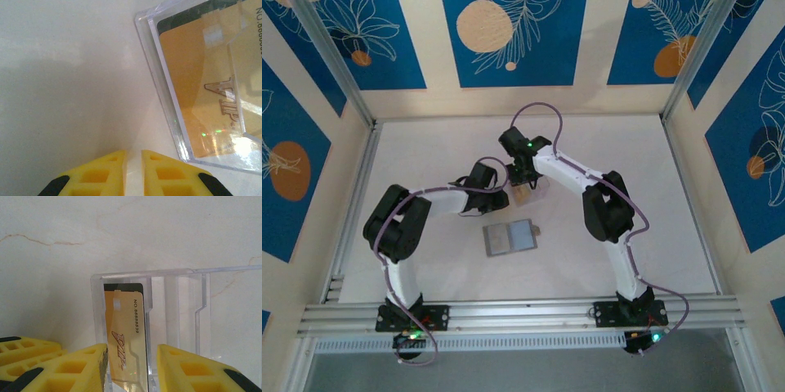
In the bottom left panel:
| the black card at pixel (122, 287) in-plane gripper correction | left: 0.7 cm; up: 2.4 cm |
| remaining gripper advance to the tan credit card at pixel (122, 331) | 2.9 cm |
| the black card at pixel (122, 287) along-axis offset from fingertips | 3.8 cm |
